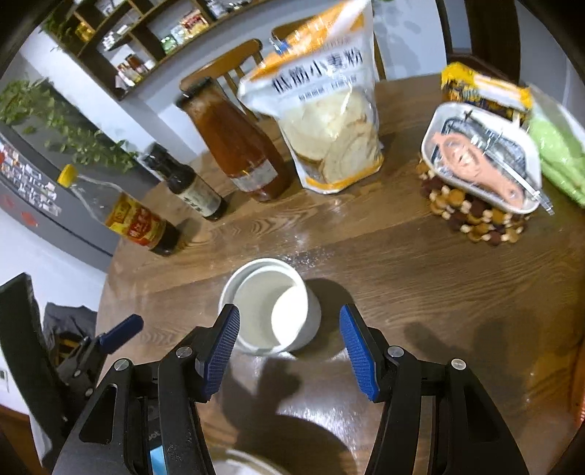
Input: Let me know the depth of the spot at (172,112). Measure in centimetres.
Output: About 103.3 cm.
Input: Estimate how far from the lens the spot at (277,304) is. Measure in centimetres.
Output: Roughly 23.4 cm.
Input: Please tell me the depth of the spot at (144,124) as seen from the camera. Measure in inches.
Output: About 36.8 in.
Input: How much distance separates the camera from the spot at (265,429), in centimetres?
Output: Estimated at 18.4 cm.
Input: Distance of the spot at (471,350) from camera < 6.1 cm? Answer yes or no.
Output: No.
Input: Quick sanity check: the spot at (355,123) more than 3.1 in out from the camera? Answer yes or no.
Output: Yes.
